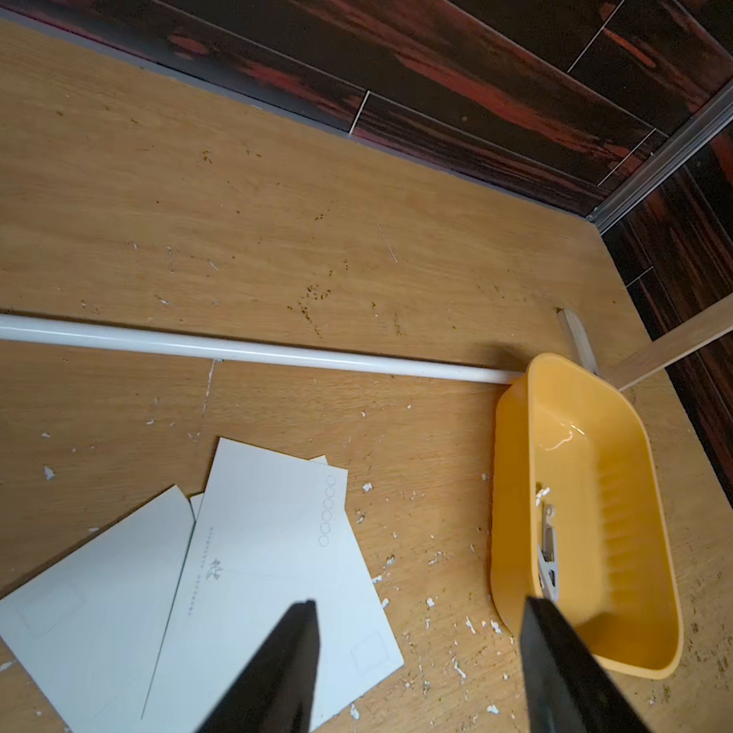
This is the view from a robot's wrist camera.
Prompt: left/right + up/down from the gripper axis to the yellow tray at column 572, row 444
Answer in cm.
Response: right 17.3, then down 17.7

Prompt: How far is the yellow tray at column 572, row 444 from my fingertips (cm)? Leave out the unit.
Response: 40.5

